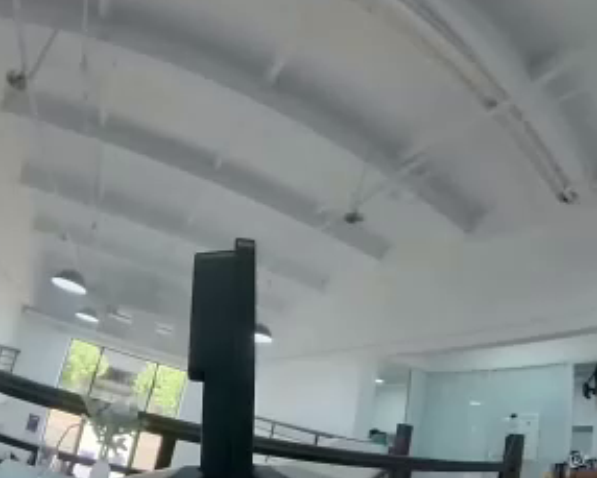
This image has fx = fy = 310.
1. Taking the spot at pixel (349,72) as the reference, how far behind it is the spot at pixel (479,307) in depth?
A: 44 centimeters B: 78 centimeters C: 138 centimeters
B
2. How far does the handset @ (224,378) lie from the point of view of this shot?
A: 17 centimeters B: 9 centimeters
B
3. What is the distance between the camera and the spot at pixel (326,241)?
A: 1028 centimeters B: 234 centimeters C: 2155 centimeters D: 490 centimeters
D
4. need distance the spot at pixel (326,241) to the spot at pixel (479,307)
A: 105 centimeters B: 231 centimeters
B
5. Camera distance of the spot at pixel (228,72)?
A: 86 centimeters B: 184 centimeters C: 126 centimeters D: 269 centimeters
D
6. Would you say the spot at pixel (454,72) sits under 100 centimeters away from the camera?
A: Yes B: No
B
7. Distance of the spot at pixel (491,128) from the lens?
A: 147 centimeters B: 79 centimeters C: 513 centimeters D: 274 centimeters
D
